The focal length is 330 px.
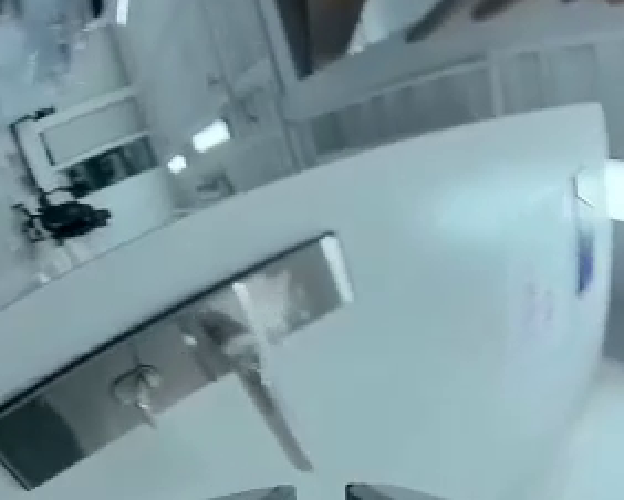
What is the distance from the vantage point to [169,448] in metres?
0.151

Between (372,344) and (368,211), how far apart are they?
0.084 m

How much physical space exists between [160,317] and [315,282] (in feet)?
0.269

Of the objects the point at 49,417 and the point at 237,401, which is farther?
the point at 237,401

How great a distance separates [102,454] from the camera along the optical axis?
13.7cm

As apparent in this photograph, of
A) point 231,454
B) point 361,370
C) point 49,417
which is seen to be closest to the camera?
point 49,417

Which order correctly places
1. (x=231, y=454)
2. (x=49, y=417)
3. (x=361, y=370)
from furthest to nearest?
(x=361, y=370) → (x=231, y=454) → (x=49, y=417)

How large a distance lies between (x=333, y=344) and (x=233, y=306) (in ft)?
0.221

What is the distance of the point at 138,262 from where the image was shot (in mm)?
147

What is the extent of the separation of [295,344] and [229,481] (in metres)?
0.093

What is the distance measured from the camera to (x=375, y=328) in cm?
20.8

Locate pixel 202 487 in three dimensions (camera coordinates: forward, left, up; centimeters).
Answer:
(15.5, 6.5, -13.4)

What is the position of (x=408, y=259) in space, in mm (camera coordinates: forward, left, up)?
(221, -64, -5)

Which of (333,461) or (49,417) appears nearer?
(49,417)

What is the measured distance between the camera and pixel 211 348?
0.508ft

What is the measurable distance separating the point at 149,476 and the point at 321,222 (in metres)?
0.174

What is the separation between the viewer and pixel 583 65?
111.7 cm

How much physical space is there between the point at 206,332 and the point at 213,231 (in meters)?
0.050

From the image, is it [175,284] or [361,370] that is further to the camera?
[361,370]

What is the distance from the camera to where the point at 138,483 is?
14.3 cm

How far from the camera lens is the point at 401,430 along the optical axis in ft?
0.727

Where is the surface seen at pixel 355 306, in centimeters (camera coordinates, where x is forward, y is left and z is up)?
(20.0, -2.6, -3.4)

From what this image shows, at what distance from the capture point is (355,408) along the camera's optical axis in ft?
0.661
